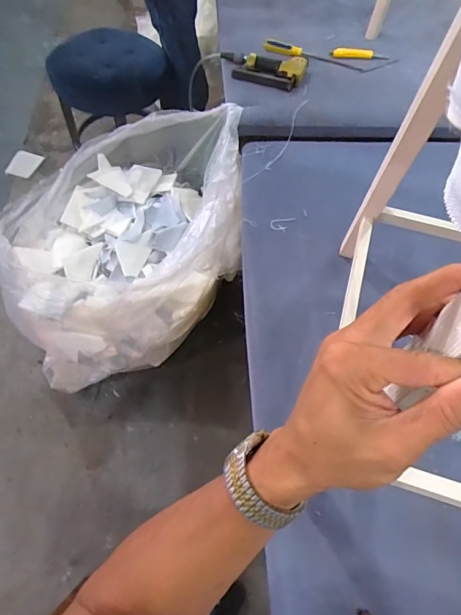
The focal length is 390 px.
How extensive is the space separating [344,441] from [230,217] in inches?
36.61

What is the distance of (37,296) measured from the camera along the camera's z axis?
1269mm

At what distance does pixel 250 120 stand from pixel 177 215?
40.6 centimetres

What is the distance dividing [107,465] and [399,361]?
55.43 inches

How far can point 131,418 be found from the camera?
1.521 metres

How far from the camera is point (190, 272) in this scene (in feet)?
3.750

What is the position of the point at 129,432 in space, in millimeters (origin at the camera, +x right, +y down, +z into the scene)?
(-365, 451, 1437)

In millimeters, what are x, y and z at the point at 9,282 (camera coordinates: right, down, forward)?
(-704, -80, 1243)

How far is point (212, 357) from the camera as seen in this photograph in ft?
5.011

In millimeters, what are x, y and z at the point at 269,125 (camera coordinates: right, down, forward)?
(106, -495, 1055)

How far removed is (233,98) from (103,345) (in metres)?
0.873

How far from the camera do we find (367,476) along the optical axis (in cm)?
21.8

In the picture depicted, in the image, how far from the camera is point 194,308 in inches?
50.16

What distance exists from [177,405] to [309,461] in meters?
1.341

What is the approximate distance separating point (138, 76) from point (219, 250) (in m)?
0.950

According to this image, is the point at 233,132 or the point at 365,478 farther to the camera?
the point at 233,132

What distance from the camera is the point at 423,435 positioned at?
0.663 feet

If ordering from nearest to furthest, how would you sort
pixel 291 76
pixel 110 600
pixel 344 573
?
pixel 110 600
pixel 344 573
pixel 291 76

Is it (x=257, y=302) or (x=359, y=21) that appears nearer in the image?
(x=257, y=302)

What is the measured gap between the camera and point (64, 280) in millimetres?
1305

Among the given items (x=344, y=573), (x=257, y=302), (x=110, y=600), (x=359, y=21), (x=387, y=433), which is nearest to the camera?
(x=387, y=433)

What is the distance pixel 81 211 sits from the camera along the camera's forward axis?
1410 millimetres

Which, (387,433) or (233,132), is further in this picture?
(233,132)
